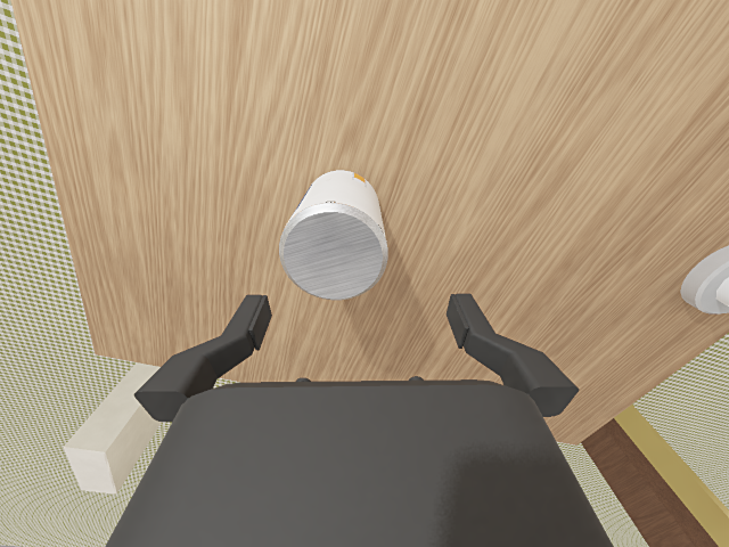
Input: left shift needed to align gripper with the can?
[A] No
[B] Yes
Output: [B] Yes
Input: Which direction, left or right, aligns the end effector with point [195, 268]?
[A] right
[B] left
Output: [B] left
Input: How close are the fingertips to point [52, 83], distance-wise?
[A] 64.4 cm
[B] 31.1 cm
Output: [B] 31.1 cm
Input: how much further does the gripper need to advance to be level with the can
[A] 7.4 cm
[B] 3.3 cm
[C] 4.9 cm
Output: [C] 4.9 cm
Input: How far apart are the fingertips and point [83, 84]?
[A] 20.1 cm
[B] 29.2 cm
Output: [B] 29.2 cm
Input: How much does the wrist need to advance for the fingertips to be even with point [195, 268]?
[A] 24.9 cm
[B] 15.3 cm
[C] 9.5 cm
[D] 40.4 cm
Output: [B] 15.3 cm
